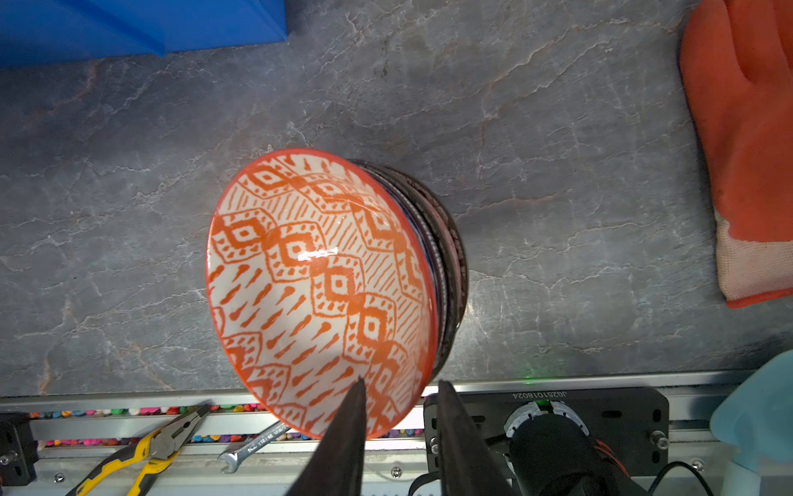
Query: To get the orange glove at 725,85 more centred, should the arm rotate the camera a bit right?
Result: yes
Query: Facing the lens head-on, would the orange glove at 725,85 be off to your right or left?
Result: left
